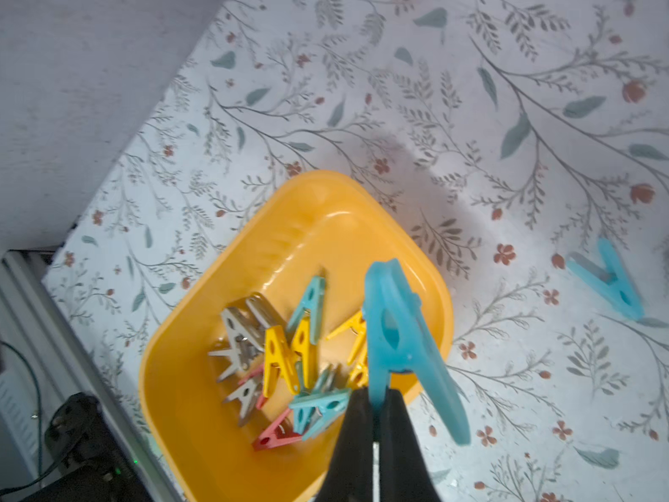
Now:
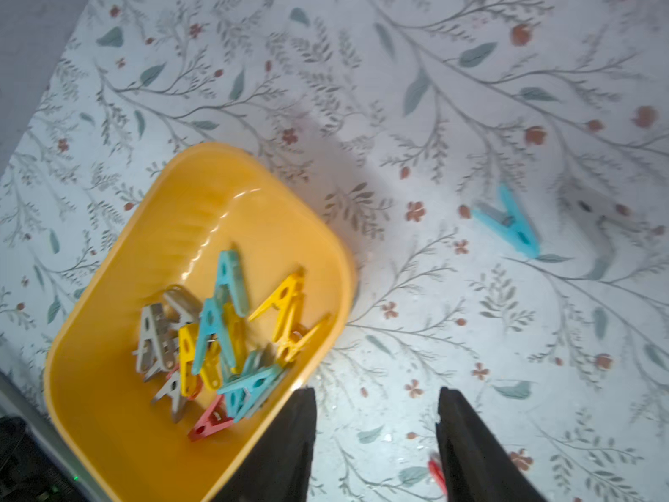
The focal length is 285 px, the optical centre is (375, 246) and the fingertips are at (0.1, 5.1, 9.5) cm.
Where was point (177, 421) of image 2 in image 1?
[241, 426]
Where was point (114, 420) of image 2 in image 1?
[191, 416]
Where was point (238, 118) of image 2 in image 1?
[334, 143]
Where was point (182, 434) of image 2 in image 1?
[246, 442]
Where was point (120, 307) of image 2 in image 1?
[211, 308]
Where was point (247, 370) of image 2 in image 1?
[318, 389]
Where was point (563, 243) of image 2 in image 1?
[667, 308]
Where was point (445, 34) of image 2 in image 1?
[552, 84]
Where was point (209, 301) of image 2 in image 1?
[294, 315]
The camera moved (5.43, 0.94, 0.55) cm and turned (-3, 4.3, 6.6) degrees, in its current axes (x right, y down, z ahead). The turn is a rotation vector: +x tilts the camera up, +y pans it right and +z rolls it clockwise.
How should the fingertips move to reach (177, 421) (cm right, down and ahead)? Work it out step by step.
Same point in image 1: (241, 426)
Lens distortion: small
Without the rotation = (241, 426) rotated by (3, -4.3, -6.6) degrees = (240, 427)
Disparity in x = 240 − 177 = 63 px
Pixels from centre = 240 − 375 = -135 px
Depth = (focal length × move right − pixels from centre × move ahead) / disparity = (285 × 5.43 − (-135) × 0.55) / 63 = (1547.55 − (-74.25)) / 63 = 1621.8 / 63 = 25.7 cm
Right of the camera ≈ -17.9 cm
Down from the camera ≈ 14.7 cm
From the fingertips = (right, down, depth) − fingertips = (-17.9, 14.7, 25.7) − (0.1, 5.1, 9.5) = (-18.0, 9.6, 16.2) cm
Between the fingers? no
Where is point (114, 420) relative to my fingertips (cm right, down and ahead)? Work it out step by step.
Same point in image 1: (191, 416)
Lens distortion: small
Without the rotation = (191, 416) rotated by (3, -4.3, -6.6) degrees = (187, 426)
Disparity in x = 187 − 114 = 73 px
Pixels from centre = 187 − 375 = -188 px
Depth = (focal length × move right − pixels from centre × move ahead) / disparity = (285 × 5.43 − (-188) × 0.55) / 73 = (1547.55 − (-103.4)) / 73 = 1650.95 / 73 = 22.6 cm
Right of the camera ≈ -20.8 cm
Down from the camera ≈ 12.9 cm
From the fingertips = (right, down, depth) − fingertips = (-20.8, 12.9, 22.6) − (0.1, 5.1, 9.5) = (-20.9, 7.8, 13.1) cm
Between the fingers? no
